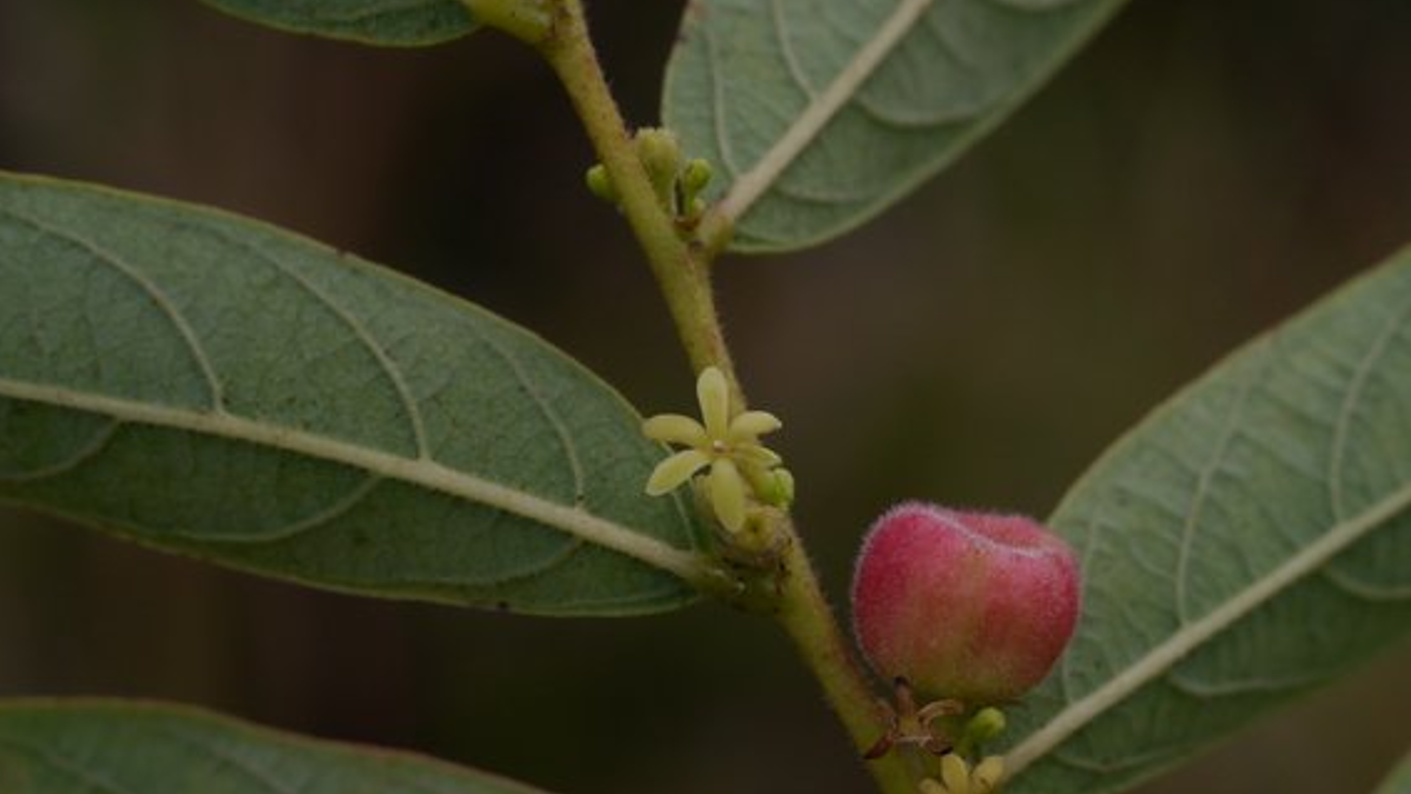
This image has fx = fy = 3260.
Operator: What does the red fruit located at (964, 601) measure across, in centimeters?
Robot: 1.1
